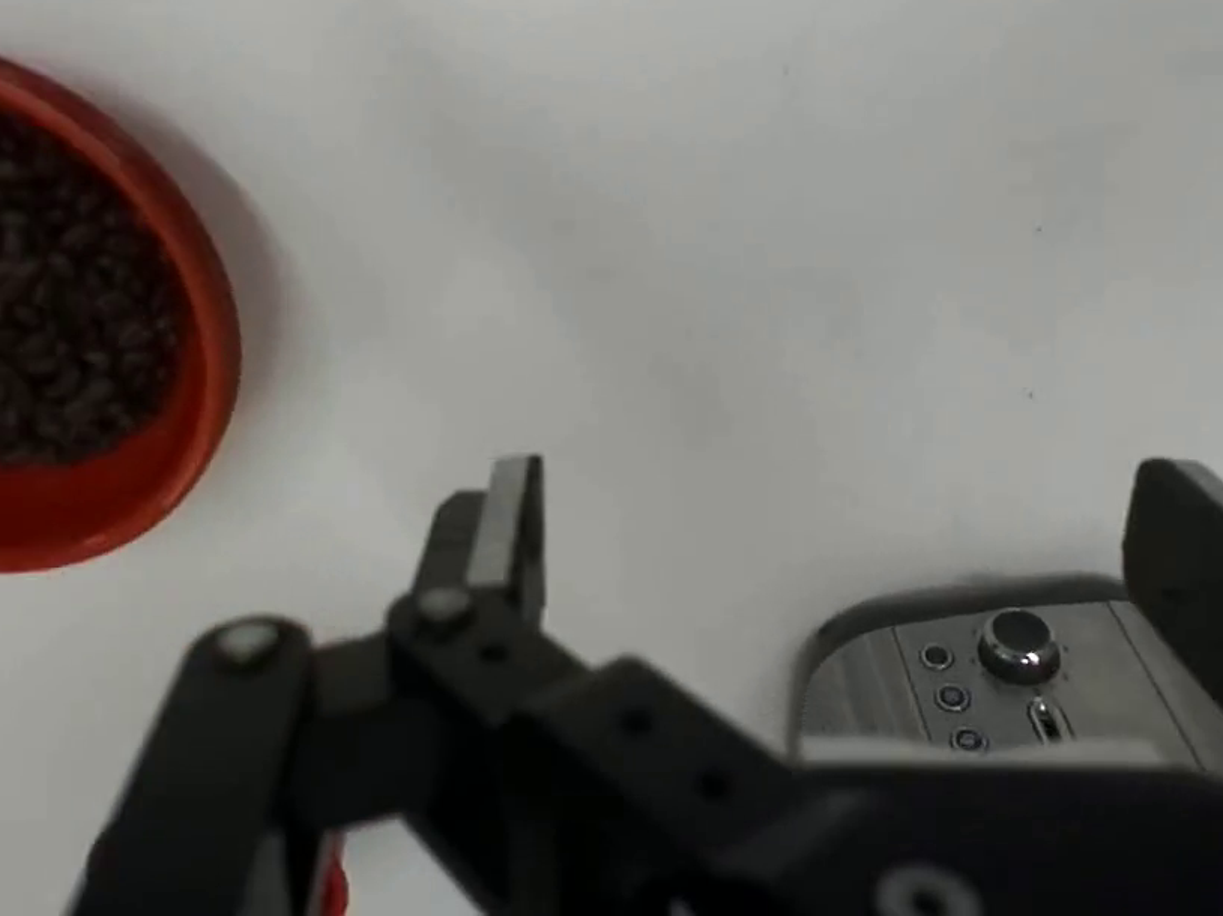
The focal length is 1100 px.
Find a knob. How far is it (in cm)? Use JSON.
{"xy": [1020, 650], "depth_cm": 39.4}
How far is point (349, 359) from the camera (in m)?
0.390
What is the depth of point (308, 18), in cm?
33.3
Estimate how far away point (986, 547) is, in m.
0.438
